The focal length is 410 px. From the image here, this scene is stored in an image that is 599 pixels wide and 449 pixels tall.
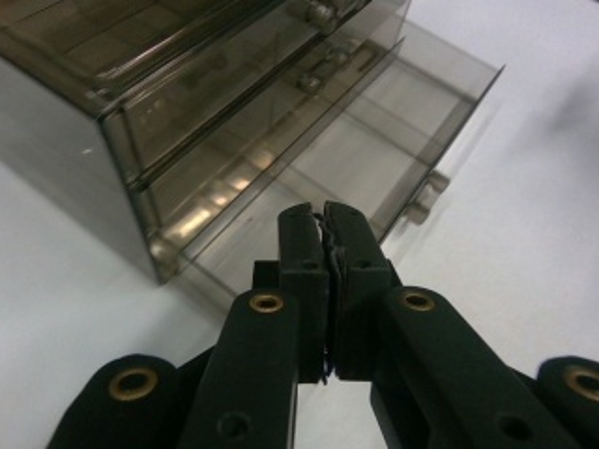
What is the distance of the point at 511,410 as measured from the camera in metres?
0.05

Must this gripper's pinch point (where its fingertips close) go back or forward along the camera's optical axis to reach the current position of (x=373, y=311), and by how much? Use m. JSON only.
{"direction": "back", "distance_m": 0.037}

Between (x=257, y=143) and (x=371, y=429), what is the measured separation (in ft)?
0.43

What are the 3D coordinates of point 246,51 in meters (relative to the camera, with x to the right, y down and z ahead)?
(-0.018, -0.059, 0.138)

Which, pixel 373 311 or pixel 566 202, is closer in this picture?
pixel 373 311

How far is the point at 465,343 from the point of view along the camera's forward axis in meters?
0.06

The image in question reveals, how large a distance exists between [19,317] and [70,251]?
35 millimetres

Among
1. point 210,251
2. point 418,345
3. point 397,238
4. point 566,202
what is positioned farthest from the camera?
point 566,202

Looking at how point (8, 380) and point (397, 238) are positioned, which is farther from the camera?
point (397, 238)

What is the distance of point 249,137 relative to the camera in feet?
0.57

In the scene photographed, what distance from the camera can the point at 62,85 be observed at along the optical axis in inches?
3.93

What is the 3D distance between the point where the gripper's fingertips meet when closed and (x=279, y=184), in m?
0.11

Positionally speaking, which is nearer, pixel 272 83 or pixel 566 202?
pixel 272 83

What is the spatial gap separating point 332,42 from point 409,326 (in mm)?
167

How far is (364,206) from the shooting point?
223 millimetres

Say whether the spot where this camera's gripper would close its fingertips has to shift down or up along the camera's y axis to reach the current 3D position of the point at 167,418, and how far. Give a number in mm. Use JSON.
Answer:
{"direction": "down", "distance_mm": 18}

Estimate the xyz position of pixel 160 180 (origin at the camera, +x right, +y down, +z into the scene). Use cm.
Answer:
(-4.7, -1.5, 13.4)

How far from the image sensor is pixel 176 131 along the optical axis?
12.8 centimetres

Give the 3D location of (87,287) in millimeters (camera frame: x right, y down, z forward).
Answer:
(-96, 28, 178)

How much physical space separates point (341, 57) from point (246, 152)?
3.00 inches

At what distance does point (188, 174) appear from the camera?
0.485 ft

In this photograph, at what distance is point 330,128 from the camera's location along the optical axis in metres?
0.25

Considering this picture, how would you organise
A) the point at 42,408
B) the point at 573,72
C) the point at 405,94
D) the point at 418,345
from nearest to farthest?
the point at 418,345 → the point at 42,408 → the point at 405,94 → the point at 573,72

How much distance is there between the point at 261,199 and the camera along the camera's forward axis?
21.5 cm

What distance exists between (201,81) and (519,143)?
0.22m

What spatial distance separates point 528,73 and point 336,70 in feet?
0.61

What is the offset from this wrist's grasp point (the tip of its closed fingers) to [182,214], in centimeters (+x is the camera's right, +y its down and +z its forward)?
(-5.1, -1.2, 4.6)
